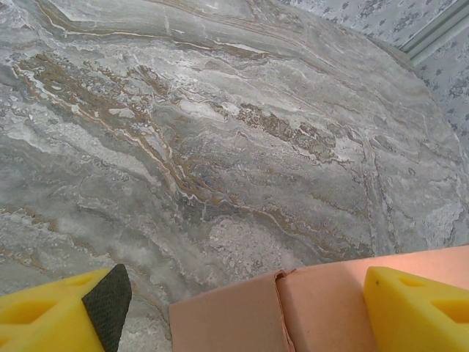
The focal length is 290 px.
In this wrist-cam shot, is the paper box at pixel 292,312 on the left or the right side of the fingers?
right
